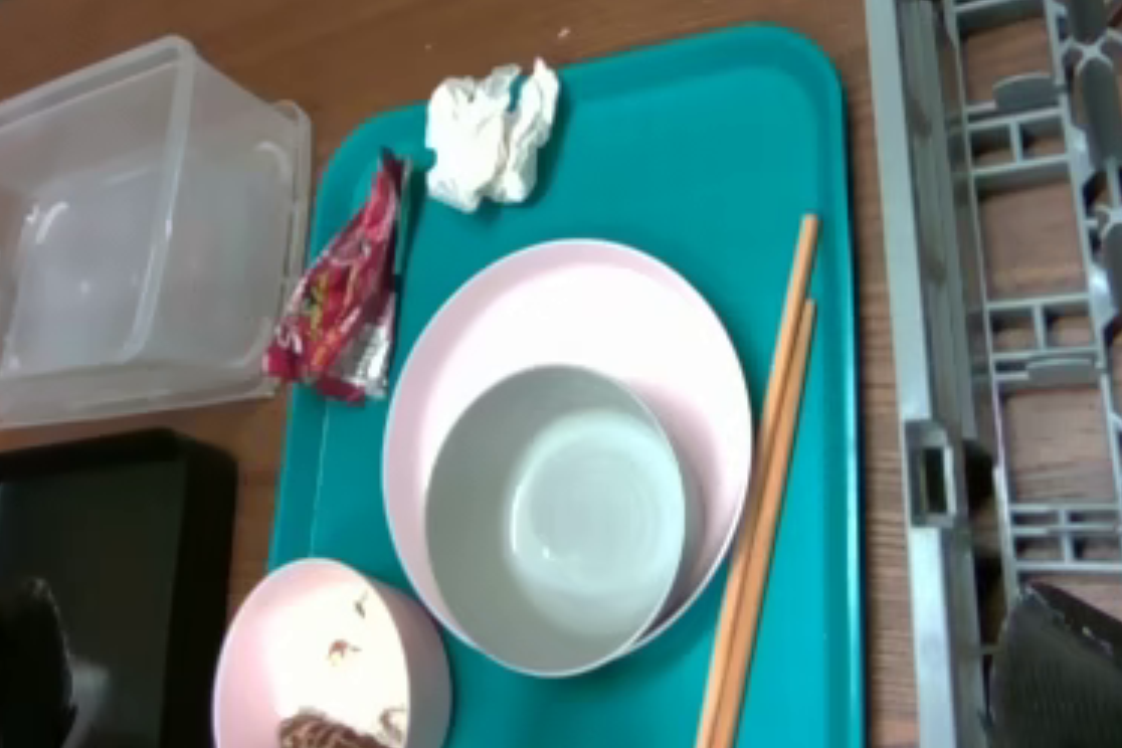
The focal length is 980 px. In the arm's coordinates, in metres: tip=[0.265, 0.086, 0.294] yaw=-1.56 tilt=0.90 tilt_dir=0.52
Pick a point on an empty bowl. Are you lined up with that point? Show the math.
Empty bowl: at (550, 508)
Where the gripper would land, going straight down: (926, 621)
Gap right in the image: about -0.174 m
Gap up in the image: about 0.046 m
Image right, in the arm's axes = (cos(yaw), sin(yaw)) = (cos(-1.56), sin(-1.56)) = (0.011, -1.000)
Image up, in the arm's axes = (-sin(yaw), cos(yaw)) = (1.000, 0.011)
Move = gap right * image right + gap up * image up = -0.174 * (0.011, -1.000) + 0.046 * (1.000, 0.011) = (0.044, 0.175) m
Target = tip + move = (0.265, 0.086) + (0.044, 0.175) = (0.309, 0.261) m
Distance to move = sqrt(0.044^2 + 0.175^2) = 0.180 m
Lined up (within 0.02 m)? 0.180 >= 0.02, so no
